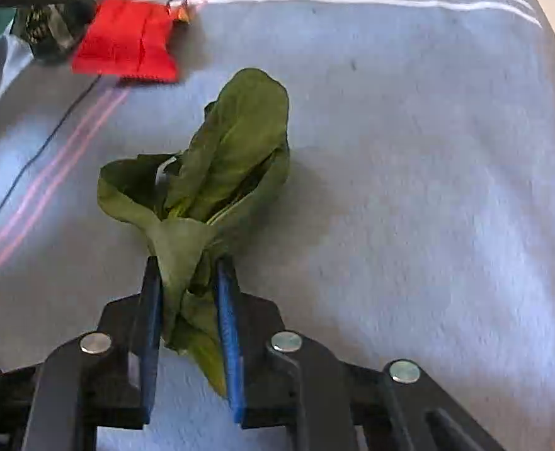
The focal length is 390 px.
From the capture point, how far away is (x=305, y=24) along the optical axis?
0.660 feet

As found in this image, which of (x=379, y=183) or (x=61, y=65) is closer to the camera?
(x=379, y=183)

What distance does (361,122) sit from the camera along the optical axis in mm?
158

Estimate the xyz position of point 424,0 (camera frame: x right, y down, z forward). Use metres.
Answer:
(0.093, -0.124, 0.187)

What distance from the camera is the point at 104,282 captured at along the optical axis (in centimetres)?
14.2

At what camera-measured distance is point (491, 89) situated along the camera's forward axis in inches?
5.86

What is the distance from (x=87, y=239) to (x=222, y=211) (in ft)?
0.240

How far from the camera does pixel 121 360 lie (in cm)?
7.6

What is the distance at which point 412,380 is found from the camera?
0.073m

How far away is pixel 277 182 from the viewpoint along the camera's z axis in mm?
133

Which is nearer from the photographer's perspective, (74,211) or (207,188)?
(207,188)

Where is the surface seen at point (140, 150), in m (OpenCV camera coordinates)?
(-0.066, -0.036, 0.177)

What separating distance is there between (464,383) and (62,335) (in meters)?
0.142

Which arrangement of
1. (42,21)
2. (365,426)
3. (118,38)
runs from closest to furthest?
1. (365,426)
2. (118,38)
3. (42,21)

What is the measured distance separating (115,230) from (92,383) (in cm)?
9.9

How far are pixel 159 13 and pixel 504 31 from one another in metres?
0.206

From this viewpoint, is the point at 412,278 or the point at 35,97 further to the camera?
the point at 35,97

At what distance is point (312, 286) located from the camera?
0.420 ft

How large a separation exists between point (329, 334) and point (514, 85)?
13.5 centimetres

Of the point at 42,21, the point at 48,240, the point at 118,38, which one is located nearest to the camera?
the point at 48,240

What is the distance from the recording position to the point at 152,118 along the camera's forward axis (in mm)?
187

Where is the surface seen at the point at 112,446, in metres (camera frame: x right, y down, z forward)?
(-0.049, 0.076, 0.106)
